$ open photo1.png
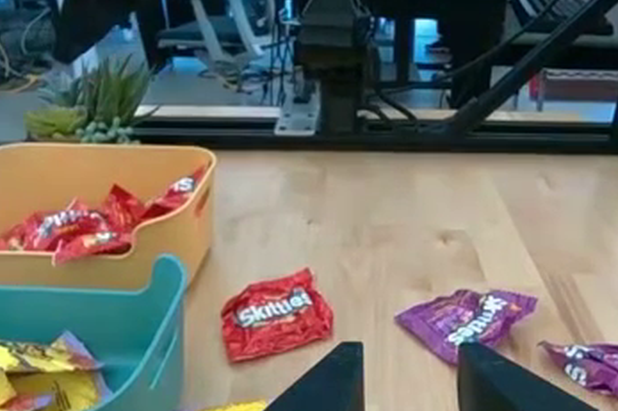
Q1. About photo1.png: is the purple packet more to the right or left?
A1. right

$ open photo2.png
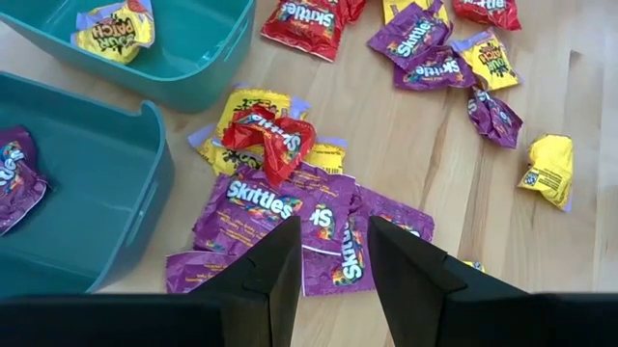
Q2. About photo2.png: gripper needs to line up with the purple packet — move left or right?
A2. right

